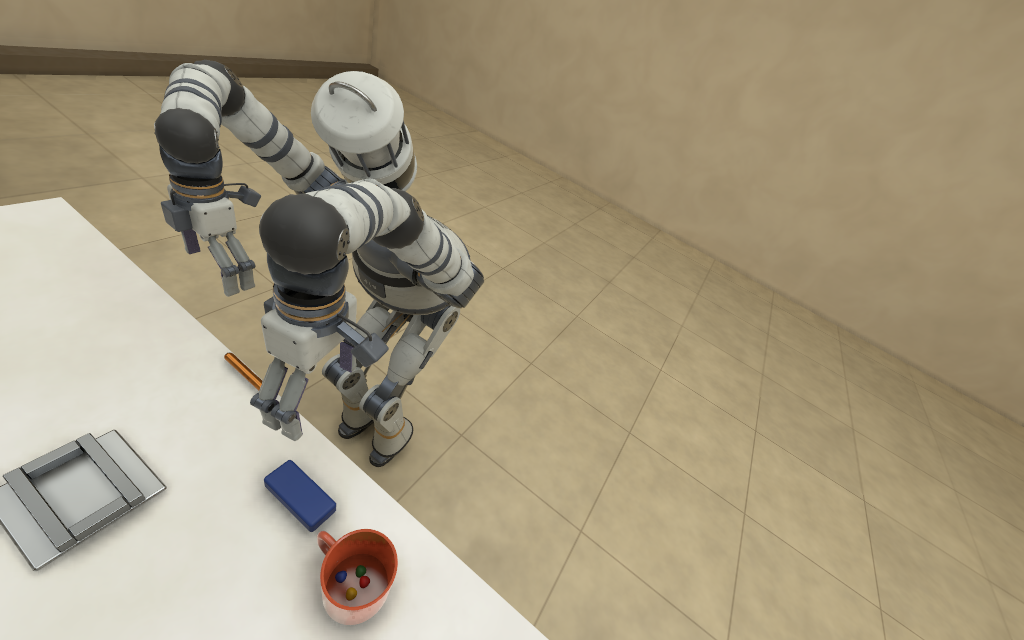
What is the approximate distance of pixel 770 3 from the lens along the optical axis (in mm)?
3010

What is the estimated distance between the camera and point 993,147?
2740mm

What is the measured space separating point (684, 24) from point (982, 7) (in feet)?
5.85

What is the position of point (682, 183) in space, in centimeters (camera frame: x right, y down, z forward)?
(162.2, -129.9, 384.3)

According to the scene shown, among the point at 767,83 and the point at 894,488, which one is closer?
the point at 894,488

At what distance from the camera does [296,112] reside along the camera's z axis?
11.892ft

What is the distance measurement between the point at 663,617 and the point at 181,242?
2.71 m

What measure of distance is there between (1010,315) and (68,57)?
7.17 m

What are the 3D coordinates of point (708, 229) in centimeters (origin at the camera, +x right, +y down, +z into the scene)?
(189.5, -87.3, 389.5)

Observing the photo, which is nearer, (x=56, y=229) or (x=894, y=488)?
(x=56, y=229)

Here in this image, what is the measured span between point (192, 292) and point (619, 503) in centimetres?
211.2

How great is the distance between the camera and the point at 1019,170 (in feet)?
8.93

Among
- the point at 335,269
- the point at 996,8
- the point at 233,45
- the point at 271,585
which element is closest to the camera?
the point at 335,269

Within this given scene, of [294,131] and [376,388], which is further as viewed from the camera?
[294,131]

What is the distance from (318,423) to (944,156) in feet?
14.24

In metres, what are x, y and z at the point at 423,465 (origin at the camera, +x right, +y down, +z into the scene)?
(-0.342, 0.563, 1.563)

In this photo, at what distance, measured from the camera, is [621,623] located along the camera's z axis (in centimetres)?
136.1

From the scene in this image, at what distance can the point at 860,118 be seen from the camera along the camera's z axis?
3.02 m

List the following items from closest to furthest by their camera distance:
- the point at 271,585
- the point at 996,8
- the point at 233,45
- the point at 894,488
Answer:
1. the point at 271,585
2. the point at 894,488
3. the point at 996,8
4. the point at 233,45

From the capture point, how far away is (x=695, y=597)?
1498mm

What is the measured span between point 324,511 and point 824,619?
1.99 metres

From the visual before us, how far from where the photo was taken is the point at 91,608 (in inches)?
20.34

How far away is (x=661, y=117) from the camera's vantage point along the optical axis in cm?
370.1
